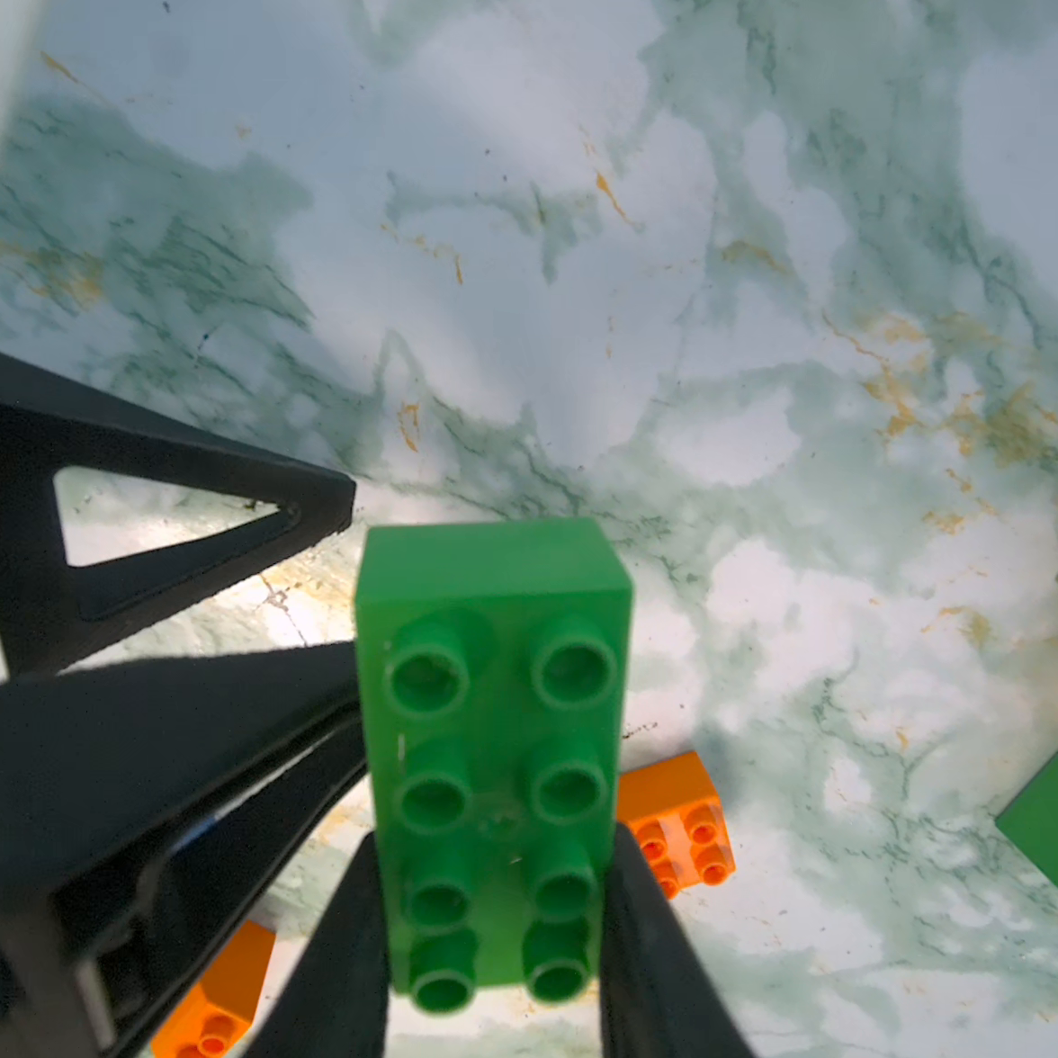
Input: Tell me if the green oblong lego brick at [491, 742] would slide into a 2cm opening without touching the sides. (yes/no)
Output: no
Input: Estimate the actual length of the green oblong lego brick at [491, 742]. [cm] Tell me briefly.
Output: Approximately 6.3cm.
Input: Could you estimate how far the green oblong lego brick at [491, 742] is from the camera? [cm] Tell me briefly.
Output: 7.4cm.
